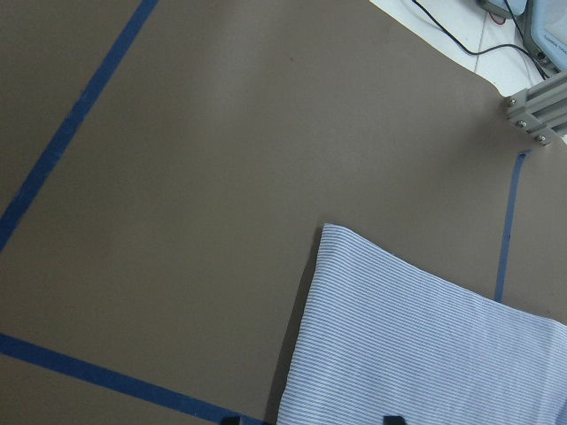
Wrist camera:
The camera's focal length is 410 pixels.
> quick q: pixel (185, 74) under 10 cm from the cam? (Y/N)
N
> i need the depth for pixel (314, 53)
Roughly 37.1 cm from the viewpoint.
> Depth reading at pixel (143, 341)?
Pixel (143, 341) sits about 26.2 cm away.
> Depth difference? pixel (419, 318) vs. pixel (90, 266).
Pixel (419, 318) is farther by 8.6 cm.
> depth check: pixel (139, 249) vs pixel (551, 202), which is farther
Pixel (551, 202), it's more distant.
